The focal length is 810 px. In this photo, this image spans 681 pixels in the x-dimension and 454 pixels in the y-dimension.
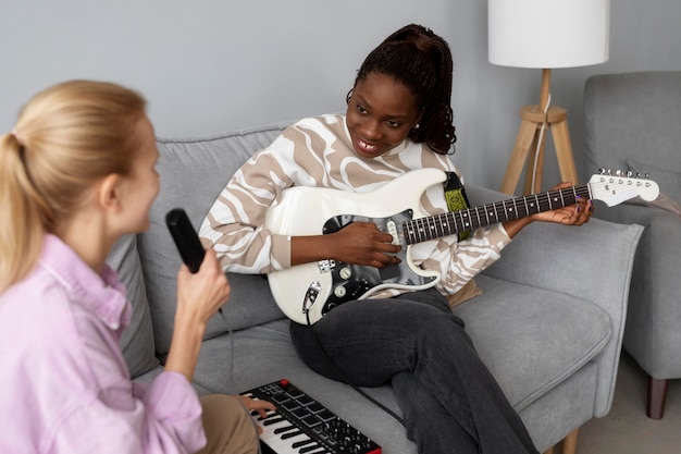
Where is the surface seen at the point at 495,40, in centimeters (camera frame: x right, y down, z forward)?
(48, -57, 249)

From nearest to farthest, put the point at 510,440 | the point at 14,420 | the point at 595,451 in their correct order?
1. the point at 14,420
2. the point at 510,440
3. the point at 595,451

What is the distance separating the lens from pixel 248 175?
1.83 m

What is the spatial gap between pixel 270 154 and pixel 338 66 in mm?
754

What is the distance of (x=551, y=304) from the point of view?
205cm

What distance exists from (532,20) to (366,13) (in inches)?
20.6

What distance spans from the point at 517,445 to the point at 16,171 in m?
1.01

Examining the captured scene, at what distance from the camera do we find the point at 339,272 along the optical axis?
182 centimetres

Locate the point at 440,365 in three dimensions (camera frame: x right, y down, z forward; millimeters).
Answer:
(190, 264, 1550)

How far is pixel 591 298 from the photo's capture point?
6.83 feet

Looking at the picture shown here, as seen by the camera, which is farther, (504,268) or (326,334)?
(504,268)

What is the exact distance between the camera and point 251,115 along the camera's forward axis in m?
2.34

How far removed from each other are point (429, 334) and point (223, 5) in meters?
1.13

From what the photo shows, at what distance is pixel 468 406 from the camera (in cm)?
153

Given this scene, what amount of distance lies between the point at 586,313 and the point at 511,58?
33.1 inches

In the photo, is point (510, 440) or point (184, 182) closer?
point (510, 440)

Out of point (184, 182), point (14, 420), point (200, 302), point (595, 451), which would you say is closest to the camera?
point (14, 420)

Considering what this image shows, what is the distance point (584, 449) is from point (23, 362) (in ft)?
5.66

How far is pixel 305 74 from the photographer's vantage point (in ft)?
8.00

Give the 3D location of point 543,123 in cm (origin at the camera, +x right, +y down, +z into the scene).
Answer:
(65, -33, 260)

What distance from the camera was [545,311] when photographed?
2014 millimetres

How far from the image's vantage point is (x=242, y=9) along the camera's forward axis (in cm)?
224

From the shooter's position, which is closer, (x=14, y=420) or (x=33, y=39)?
(x=14, y=420)
